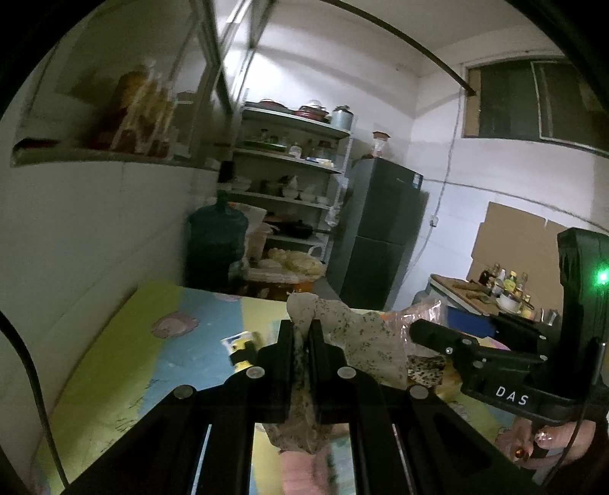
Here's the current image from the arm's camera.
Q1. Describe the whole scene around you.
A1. I'm in a white-walled room with a colourful covered surface in front of me and a light patterned cloth by my gripper. Behind it are open shelves full of kitchenware, a blue water bottle and a tall dark fridge. On the right, a counter holds bottles and condiments in front of a sheet of cardboard, below a high window.

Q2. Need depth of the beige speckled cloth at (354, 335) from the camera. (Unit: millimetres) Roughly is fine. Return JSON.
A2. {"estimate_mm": 125}

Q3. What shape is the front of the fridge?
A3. A tall rectangle

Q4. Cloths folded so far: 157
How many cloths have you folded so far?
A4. I have folded 157 cloths so far.

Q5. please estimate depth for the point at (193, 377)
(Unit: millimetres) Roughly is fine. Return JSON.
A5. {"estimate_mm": 255}

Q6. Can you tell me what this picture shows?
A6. It shows a kitchen seen past my black gripper, which is over a patterned cloth above a colourful surface, with shelves and a fridge behind.

